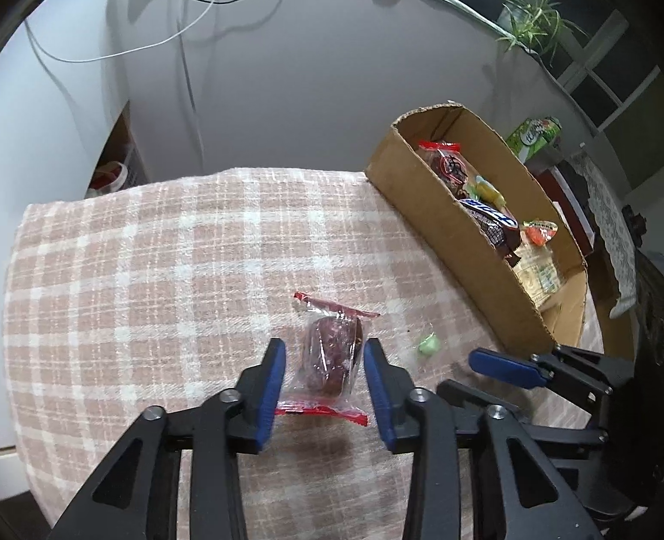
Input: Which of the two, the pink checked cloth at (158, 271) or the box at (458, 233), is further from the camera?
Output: the box
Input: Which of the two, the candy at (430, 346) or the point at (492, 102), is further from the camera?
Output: the point at (492, 102)
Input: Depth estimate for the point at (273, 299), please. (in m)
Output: 0.16 metres
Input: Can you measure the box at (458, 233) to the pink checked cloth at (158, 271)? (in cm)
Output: 21 centimetres
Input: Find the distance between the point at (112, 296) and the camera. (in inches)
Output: 5 inches
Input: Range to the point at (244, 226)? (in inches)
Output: 7 inches
